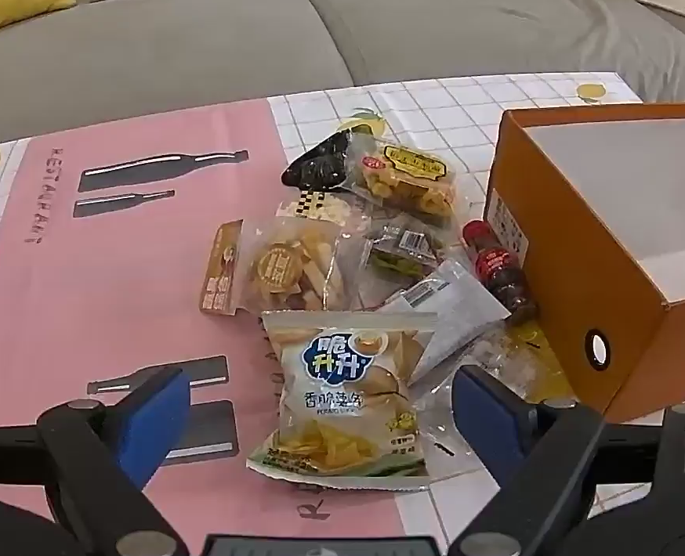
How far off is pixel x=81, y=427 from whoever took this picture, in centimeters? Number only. 8.6
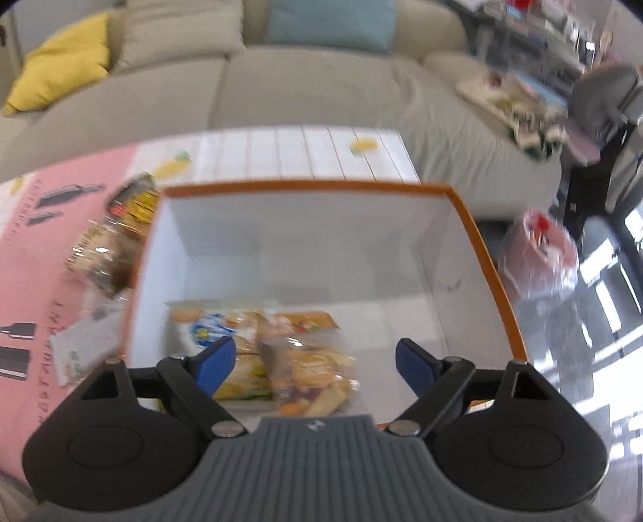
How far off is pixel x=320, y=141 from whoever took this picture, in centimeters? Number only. 50.5
